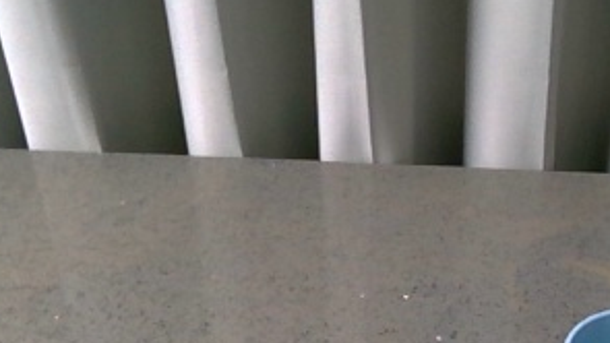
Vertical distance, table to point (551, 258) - 0.0 cm.
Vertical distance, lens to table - 31.3 cm.
